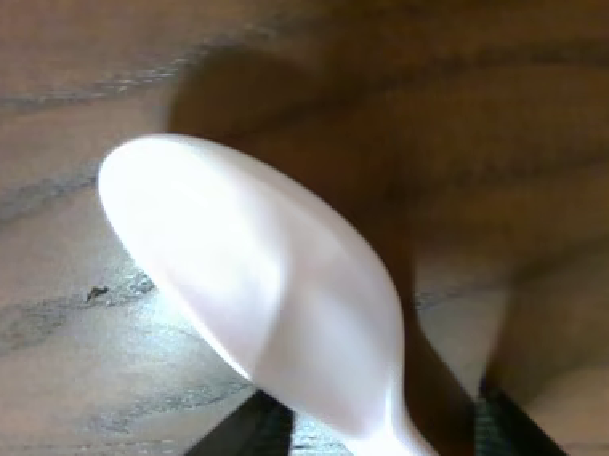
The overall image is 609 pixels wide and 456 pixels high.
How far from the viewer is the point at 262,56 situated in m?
0.071

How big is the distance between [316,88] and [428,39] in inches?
0.64

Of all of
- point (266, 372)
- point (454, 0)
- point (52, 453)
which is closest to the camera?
point (454, 0)

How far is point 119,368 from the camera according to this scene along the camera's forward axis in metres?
0.098

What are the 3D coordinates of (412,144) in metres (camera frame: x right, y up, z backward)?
(0.015, 0.012, -0.073)

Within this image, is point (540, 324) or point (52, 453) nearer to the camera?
point (540, 324)

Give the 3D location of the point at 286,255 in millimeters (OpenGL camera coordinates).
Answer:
(-2, -4, -77)

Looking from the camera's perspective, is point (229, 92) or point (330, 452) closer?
point (229, 92)

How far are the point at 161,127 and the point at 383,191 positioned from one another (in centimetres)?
3.3

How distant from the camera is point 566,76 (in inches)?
2.58

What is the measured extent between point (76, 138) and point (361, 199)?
42mm

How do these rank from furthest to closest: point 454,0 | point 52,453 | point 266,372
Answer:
point 52,453
point 266,372
point 454,0

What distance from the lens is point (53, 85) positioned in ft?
0.255

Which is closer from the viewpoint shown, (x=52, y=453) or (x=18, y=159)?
(x=18, y=159)

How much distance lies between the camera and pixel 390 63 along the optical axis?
6.9 centimetres

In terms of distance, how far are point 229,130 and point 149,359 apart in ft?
0.148

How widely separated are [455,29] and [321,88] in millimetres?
19

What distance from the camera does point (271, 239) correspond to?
7.6cm

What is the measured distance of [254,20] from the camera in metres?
0.070

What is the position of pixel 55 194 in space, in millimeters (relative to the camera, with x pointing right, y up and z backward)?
(-37, 5, -85)

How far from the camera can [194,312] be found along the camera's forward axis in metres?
0.085

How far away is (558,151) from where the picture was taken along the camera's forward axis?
7.0cm
